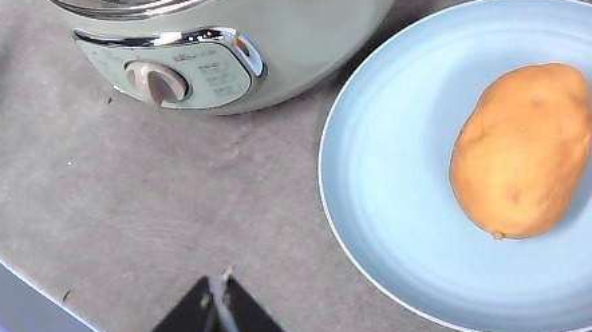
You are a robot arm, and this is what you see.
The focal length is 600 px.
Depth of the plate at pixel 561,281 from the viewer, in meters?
0.315 meters
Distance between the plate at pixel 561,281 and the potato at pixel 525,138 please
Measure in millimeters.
82 millimeters
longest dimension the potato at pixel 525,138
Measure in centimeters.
9.2 centimeters
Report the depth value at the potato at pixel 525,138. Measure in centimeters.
29.4 centimeters
